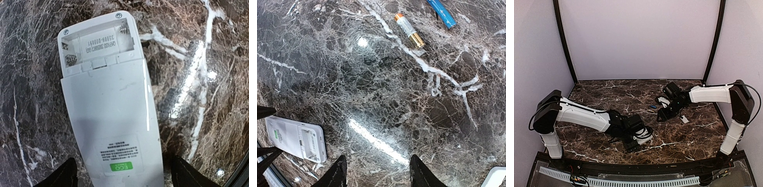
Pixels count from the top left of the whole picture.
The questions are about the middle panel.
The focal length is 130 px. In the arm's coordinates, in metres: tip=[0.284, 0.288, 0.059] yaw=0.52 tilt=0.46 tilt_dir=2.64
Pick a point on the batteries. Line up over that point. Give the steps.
Batteries: at (409, 29)
Where the gripper would land: (389, 139)
Gap right in the image: about 0.022 m
Gap up in the image: about 0.112 m
Image right, in the arm's axes = (cos(yaw), sin(yaw)) = (cos(0.52), sin(0.52)) = (0.868, 0.497)
Image up, in the arm's axes = (-sin(yaw), cos(yaw)) = (-0.497, 0.868)
Move = gap right * image right + gap up * image up = 0.022 * (0.868, 0.497) + 0.112 * (-0.497, 0.868) = (-0.037, 0.108) m
New position = tip + move = (0.284, 0.288) + (-0.037, 0.108) = (0.247, 0.396) m
Distance to move = sqrt((-0.037)^2 + 0.108^2) = 0.114 m
Lined up before moving (within 0.02 m)? 0.114 >= 0.02, so no
